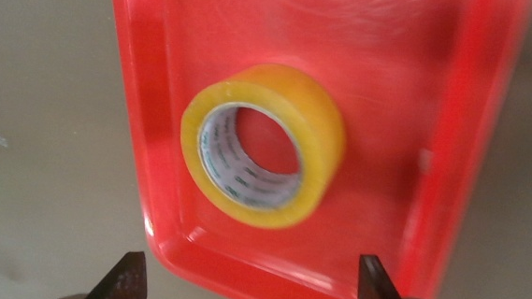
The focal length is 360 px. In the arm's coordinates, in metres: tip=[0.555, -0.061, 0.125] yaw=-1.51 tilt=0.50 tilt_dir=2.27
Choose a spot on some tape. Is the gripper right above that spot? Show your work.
Tape: at (260, 197)
Where the gripper would land: (312, 178)
Offset right in the image: about -0.046 m
Offset up in the image: about -0.036 m
Image right, in the arm's axes = (cos(yaw), sin(yaw)) = (cos(-1.51), sin(-1.51)) = (0.061, -0.998)
Image up, in the arm's axes = (-sin(yaw), cos(yaw)) = (0.998, 0.061)
Move = offset right * image right + offset up * image up = -0.046 * (0.061, -0.998) + (-0.036) * (0.998, 0.061) = (-0.039, 0.044) m
Target = tip + move = (0.555, -0.061) + (-0.039, 0.044) = (0.516, -0.017) m
Length of the move = sqrt((-0.039)^2 + 0.044^2) = 0.059 m
Lined up (within 0.02 m)? 0.059 >= 0.02, so no
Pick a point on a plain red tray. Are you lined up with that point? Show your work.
Plain red tray: at (396, 4)
Where the gripper would land: (312, 178)
Offset right in the image: about 0.035 m
Offset up in the image: about 0.103 m
Image right, in the arm's axes = (cos(yaw), sin(yaw)) = (cos(-1.51), sin(-1.51)) = (0.061, -0.998)
Image up, in the arm's axes = (-sin(yaw), cos(yaw)) = (0.998, 0.061)
Move = offset right * image right + offset up * image up = 0.035 * (0.061, -0.998) + 0.103 * (0.998, 0.061) = (0.105, -0.029) m
Target = tip + move = (0.555, -0.061) + (0.105, -0.029) = (0.660, -0.090) m
Length of the move = sqrt(0.105^2 + (-0.029)^2) = 0.109 m
Lined up (within 0.02 m)? 0.109 >= 0.02, so no
